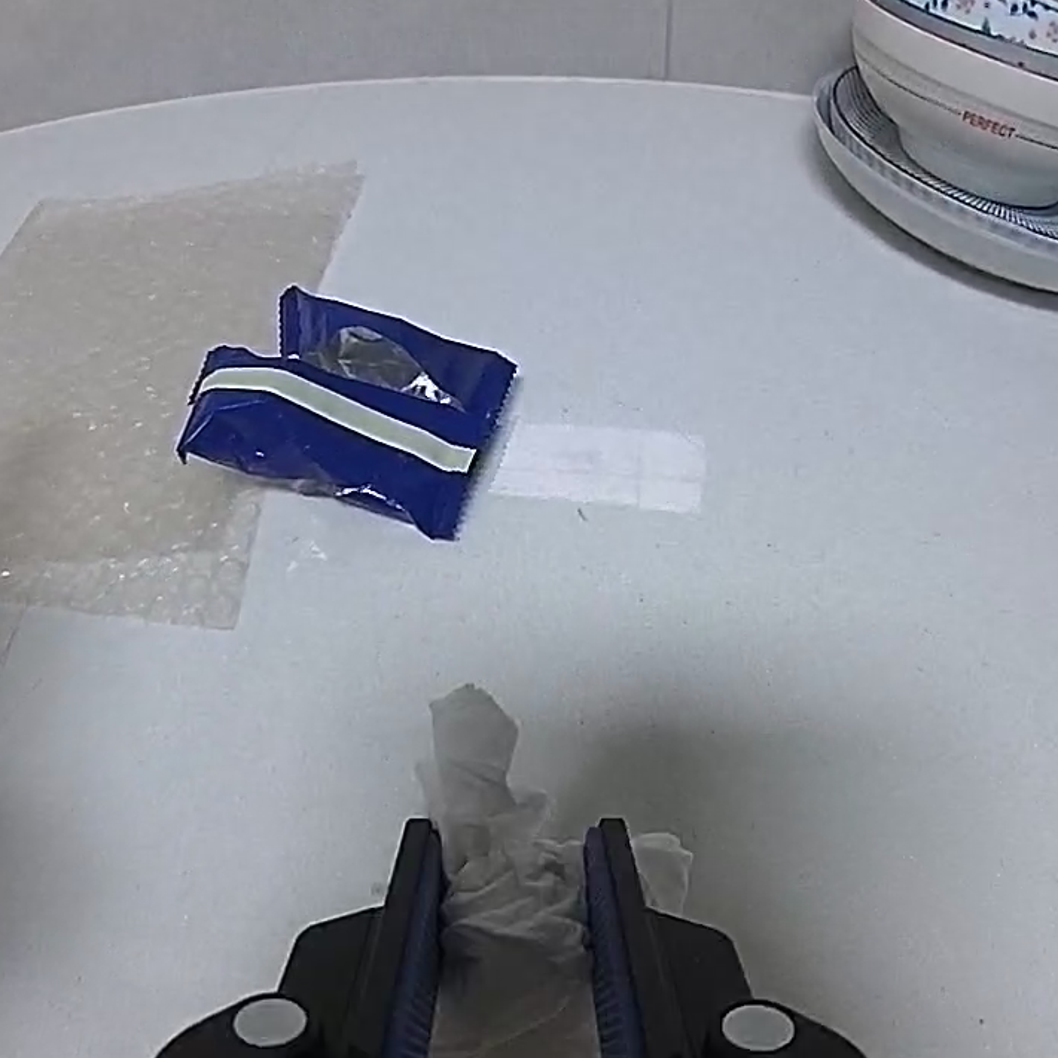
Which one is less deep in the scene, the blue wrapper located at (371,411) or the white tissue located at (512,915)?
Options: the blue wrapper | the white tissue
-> the white tissue
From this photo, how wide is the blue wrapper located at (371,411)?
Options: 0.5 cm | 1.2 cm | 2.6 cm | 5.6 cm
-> 5.6 cm
